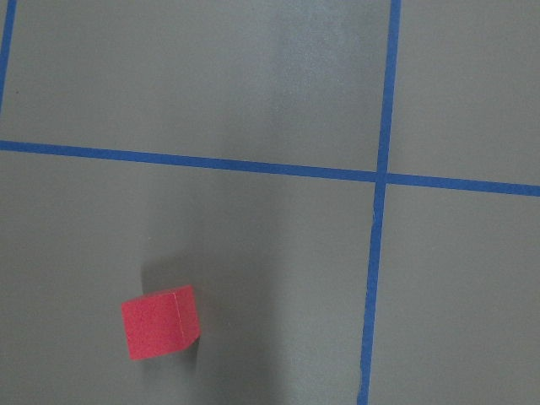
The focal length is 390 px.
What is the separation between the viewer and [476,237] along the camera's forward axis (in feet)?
1.225

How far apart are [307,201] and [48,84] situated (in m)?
0.298

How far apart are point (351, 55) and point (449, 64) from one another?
96 mm

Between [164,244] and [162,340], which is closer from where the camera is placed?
[162,340]

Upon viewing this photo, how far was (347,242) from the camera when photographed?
0.381 metres

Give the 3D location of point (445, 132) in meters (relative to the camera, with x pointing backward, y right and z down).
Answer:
(-0.380, 0.172, -0.067)

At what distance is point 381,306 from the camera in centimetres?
37.6

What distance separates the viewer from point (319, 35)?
0.393 meters

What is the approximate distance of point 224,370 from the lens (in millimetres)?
383

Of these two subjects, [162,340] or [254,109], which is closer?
[162,340]

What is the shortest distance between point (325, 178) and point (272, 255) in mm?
92

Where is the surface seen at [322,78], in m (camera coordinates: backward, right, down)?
(-0.391, 0.053, -0.123)

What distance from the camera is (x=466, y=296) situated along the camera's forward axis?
0.371 m

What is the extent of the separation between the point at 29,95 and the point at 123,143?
11.6 centimetres

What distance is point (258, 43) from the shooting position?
39.7cm

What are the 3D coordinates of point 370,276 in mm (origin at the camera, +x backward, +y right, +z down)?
(-378, 98, 73)

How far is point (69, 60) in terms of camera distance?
40.9 centimetres

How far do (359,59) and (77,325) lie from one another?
39.1 centimetres

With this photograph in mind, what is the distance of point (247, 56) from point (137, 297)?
10.56 inches

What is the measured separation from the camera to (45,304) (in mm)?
397

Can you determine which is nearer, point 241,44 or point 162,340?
point 162,340
